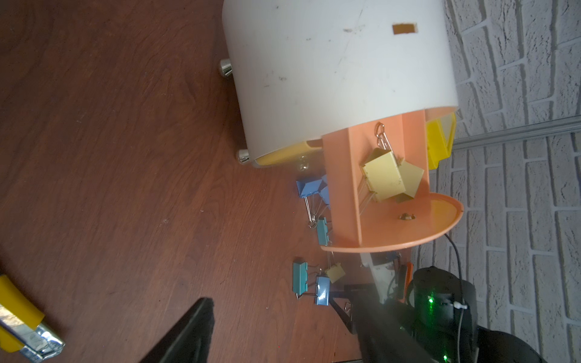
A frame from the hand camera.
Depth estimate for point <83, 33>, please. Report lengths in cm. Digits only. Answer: 21.4
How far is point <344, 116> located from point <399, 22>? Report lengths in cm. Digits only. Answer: 7.5
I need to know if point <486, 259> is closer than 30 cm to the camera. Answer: No.
